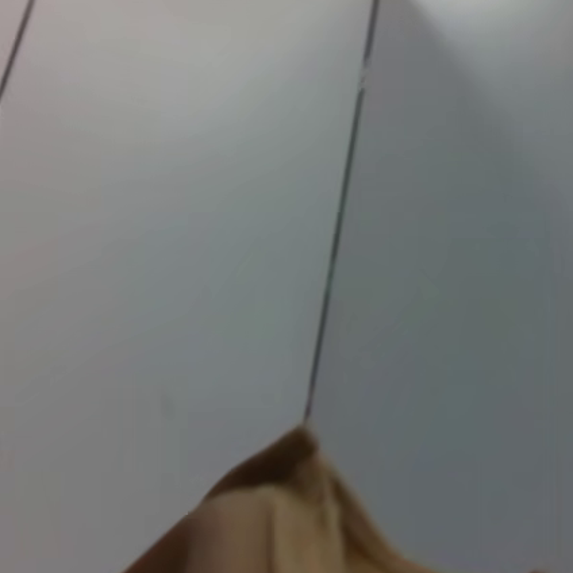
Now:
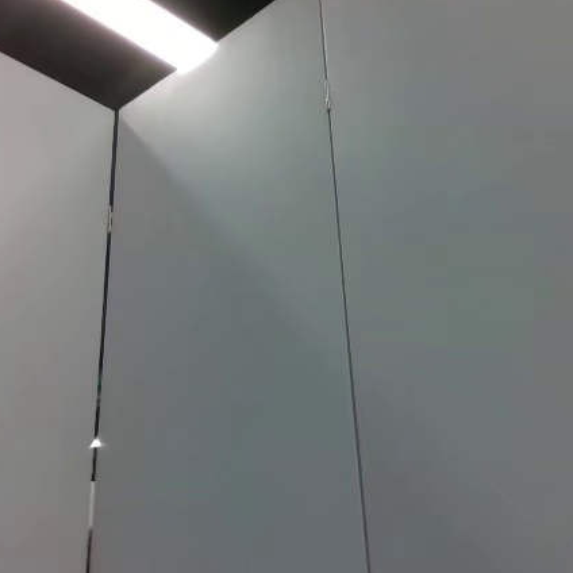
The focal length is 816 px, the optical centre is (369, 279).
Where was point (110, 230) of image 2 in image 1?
[362, 86]
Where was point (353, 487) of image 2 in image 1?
out of view
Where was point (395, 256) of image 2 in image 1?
out of view
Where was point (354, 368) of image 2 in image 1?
out of view
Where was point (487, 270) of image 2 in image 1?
out of view
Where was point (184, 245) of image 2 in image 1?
[431, 106]
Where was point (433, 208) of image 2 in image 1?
out of view
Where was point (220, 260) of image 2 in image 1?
[468, 122]
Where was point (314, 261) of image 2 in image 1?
out of view
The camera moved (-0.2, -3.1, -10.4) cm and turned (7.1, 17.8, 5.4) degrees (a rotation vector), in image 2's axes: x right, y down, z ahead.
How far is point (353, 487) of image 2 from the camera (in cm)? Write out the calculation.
In image 1: out of view, so can't triangulate
Depth ≈ 74.0 cm
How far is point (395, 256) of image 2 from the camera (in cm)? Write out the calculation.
In image 1: out of view, so can't triangulate
Depth ≈ 80.6 cm
